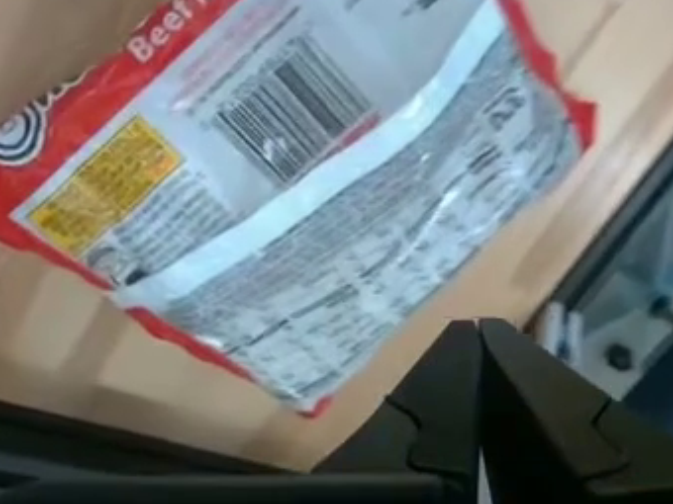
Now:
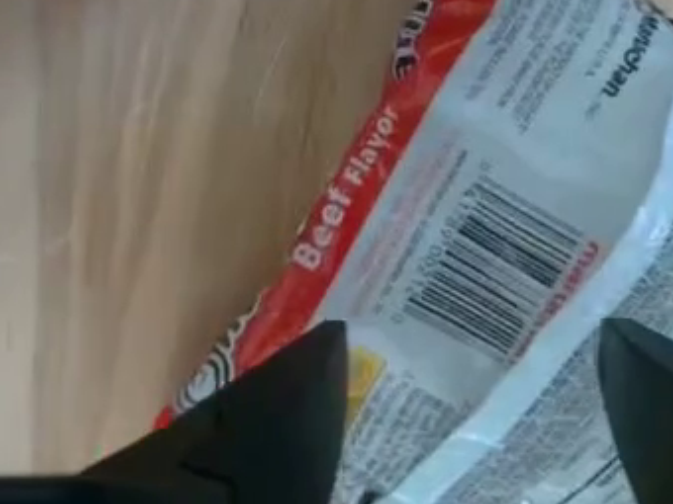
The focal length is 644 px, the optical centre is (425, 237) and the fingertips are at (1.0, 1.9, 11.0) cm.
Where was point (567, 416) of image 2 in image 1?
[318, 243]
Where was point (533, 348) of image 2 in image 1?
[305, 182]
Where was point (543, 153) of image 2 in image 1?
[359, 31]
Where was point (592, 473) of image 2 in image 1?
[326, 295]
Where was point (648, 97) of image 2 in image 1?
[448, 19]
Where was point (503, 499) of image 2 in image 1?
[251, 299]
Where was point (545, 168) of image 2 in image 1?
[357, 43]
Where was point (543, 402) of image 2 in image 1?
[302, 227]
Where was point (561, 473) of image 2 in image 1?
[301, 289]
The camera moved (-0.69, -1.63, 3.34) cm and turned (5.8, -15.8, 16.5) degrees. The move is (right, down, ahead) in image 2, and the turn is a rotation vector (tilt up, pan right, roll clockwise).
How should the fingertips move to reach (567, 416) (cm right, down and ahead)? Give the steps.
In image 1: (318, 243)
Lens distortion: small
Corrected for the turn = (318, 243) rotated by (-5.8, 15.8, -16.5) degrees = (510, 312)
Shift in y = 312 − 416 = -104 px
Pixels from centre = 312 − 237 = 75 px
Depth = (focal length × move down − pixels from centre × move ahead) ÷ shift = (644 × (-1.63) − 75 × 3.34) ÷ (-104) = (-1049.72 − 250.5) ÷ (-104) = -1300.22 ÷ (-104) = 12.5 cm
Right of the camera = (x − centre x) × depth ÷ focal length = (567 − 425) × 12.5 ÷ 644 = 2.8 cm
Down from the camera = (y − centre y) × depth ÷ focal length = (416 − 237) × 12.5 ÷ 644 = 3.5 cm
Offset = (right, down, depth) − fingertips = (2.8, 3.5, 12.5) − (1.0, 1.9, 11.0) = (1.8, 1.6, 1.5) cm
Between the fingers? no
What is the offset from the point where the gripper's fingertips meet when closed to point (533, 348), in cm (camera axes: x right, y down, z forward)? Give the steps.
In image 1: (305, 182)
Lens distortion: small
Corrected for the turn = (305, 182) rotated by (-5.8, 15.8, -16.5) degrees = (481, 258)
Shift in y = 258 − 348 = -90 px
Pixels from centre = 258 − 237 = 21 px
Depth = (focal length × move down − pixels from centre × move ahead) ÷ shift = (644 × (-1.63) − 21 × 3.34) ÷ (-90) = (-1049.72 − 70.14) ÷ (-90) = -1119.86 ÷ (-90) = 12.4 cm
Right of the camera = (x − centre x) × depth ÷ focal length = (533 − 425) × 12.4 ÷ 644 = 2.1 cm
Down from the camera = (y − centre y) × depth ÷ focal length = (348 − 237) × 12.4 ÷ 644 = 2.1 cm
Offset = (right, down, depth) − fingertips = (2.1, 2.1, 12.4) − (1.0, 1.9, 11.0) = (1.1, 0.2, 1.4) cm
Between the fingers? maybe
